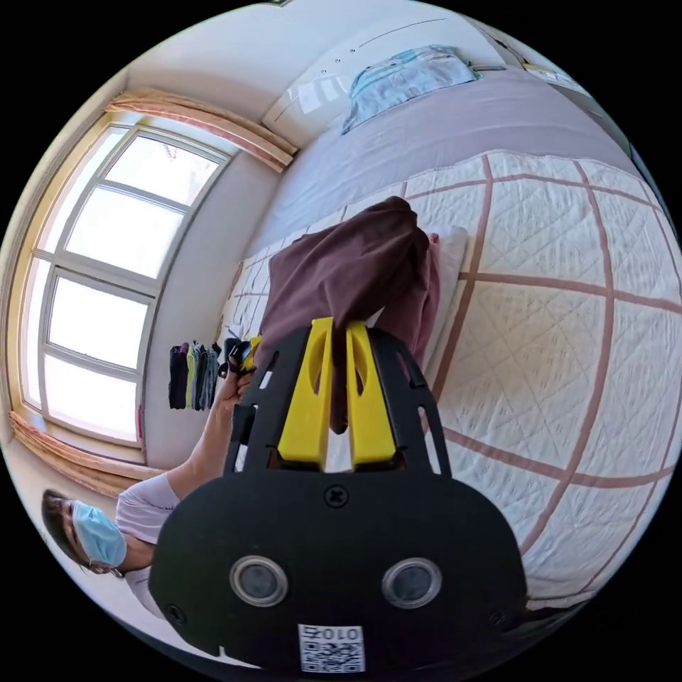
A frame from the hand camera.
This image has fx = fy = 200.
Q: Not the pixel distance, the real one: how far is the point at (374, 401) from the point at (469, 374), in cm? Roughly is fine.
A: 19
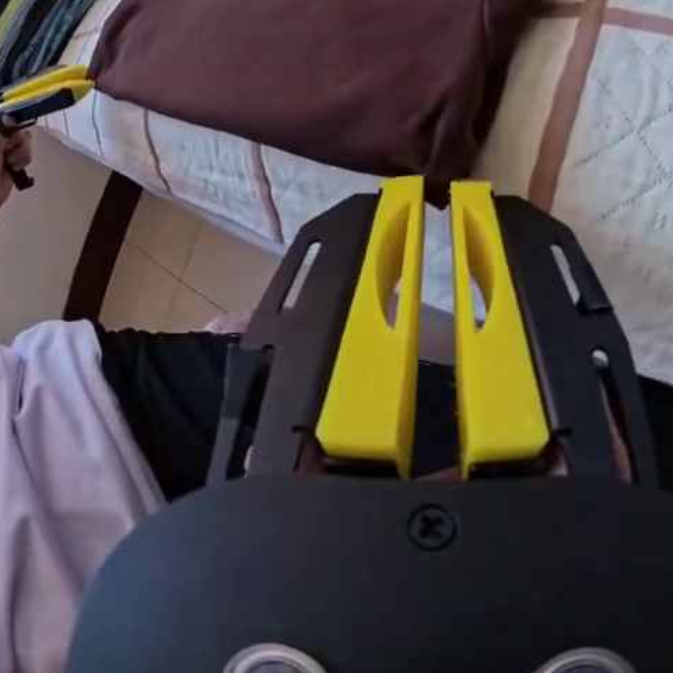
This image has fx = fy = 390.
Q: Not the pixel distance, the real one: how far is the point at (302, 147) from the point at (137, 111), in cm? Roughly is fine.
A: 27
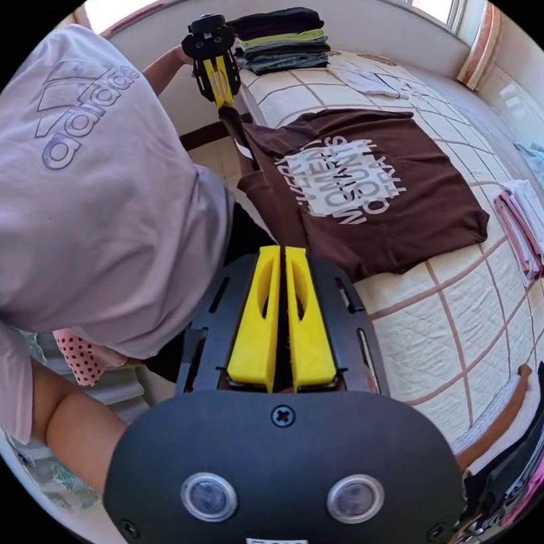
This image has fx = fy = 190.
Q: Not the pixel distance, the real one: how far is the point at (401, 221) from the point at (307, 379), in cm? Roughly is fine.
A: 37
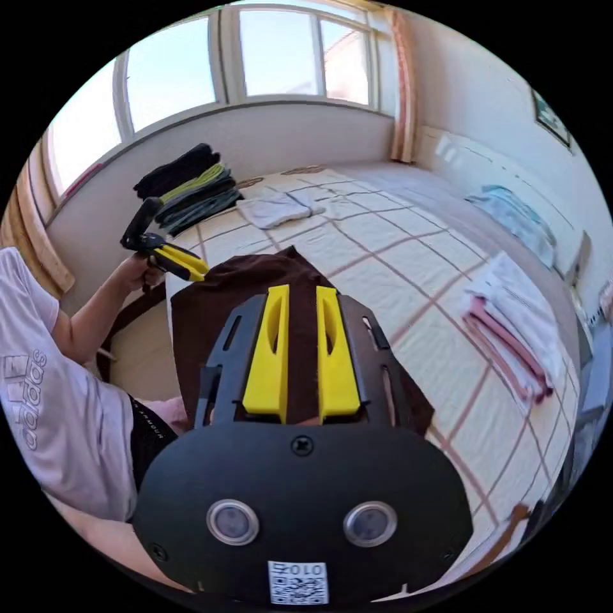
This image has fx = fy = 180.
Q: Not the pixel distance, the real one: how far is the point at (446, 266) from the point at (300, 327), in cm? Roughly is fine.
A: 45
